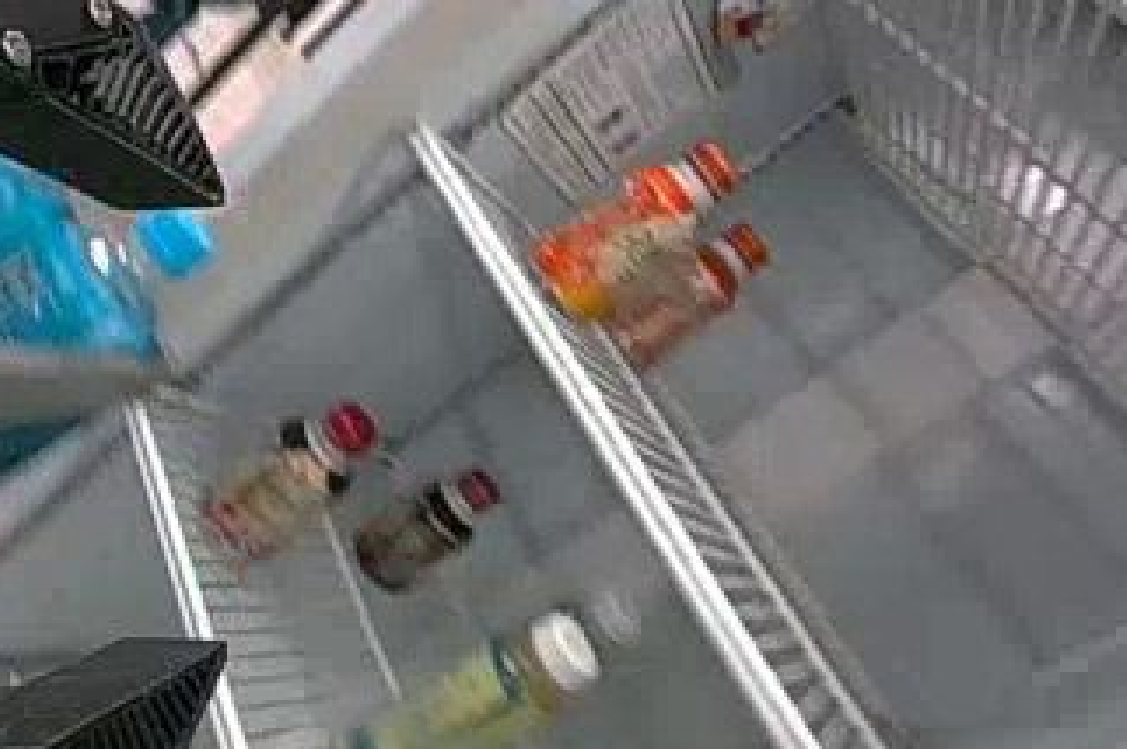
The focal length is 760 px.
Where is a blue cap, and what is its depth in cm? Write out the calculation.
Location: (173, 236)
Edges: (151, 257), (196, 218)
Apparent size = √((196 - 151)² + (257 - 218)²) = 60 px
Actual size ≈ 3.9 cm
Depth = focal length · actual size / apparent size = 760 · 3.9 / 60 = 49.4 cm
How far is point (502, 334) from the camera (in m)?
0.745
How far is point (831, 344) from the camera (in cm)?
67.7
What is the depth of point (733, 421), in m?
0.699
